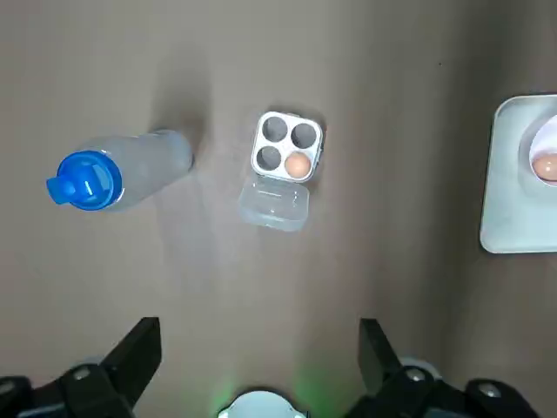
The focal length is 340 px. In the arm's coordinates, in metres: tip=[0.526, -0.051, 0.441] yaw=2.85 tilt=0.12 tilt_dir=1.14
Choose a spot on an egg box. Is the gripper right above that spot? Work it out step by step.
Egg box: at (288, 145)
Going straight down, the gripper lands at: (283, 181)
Gap right in the picture ≈ 0.008 m
Gap up in the picture ≈ 0.060 m
Picture right, in the arm's axes = (cos(yaw), sin(yaw)) = (cos(2.85), sin(2.85)) = (-0.958, 0.287)
Picture up, in the arm's axes = (-sin(yaw), cos(yaw)) = (-0.287, -0.958)
Move = gap right × picture right + gap up × picture up = 0.008 × (-0.958, 0.287) + 0.060 × (-0.287, -0.958) = (-0.025, -0.055) m
New position = tip + move = (0.526, -0.051) + (-0.025, -0.055) = (0.501, -0.106) m
Distance to move = √((-0.025)² + (-0.055)²) = 0.060 m
Lined up (within 0.02 m)? 0.060 ≥ 0.02, so no
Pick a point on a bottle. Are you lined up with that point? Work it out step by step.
Bottle: at (121, 170)
Going straight down, the gripper lands at: (283, 181)
Gap right in the picture ≈ -0.173 m
Gap up in the picture ≈ 0.044 m
Picture right, in the arm's axes = (cos(yaw), sin(yaw)) = (cos(2.85), sin(2.85)) = (-0.958, 0.287)
Picture up, in the arm's axes = (-sin(yaw), cos(yaw)) = (-0.287, -0.958)
Move = gap right × picture right + gap up × picture up = -0.173 × (-0.958, 0.287) + 0.044 × (-0.287, -0.958) = (0.153, -0.092) m
New position = tip + move = (0.526, -0.051) + (0.153, -0.092) = (0.679, -0.143) m
Distance to move = √(0.153² + (-0.092)²) = 0.179 m
Lined up (within 0.02 m)? 0.179 ≥ 0.02, so no
